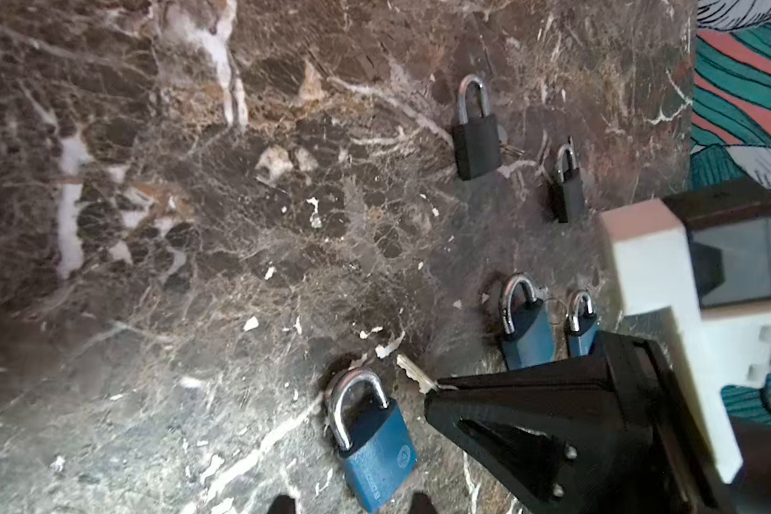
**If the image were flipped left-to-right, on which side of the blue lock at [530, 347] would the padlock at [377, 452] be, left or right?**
right

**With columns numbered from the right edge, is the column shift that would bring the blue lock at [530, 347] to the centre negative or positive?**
positive

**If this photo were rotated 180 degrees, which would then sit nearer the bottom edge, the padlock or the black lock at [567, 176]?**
the black lock

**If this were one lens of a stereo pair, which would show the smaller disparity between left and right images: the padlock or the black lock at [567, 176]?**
the black lock

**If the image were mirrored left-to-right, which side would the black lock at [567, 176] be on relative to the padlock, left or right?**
left

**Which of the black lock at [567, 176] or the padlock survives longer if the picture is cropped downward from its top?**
the padlock

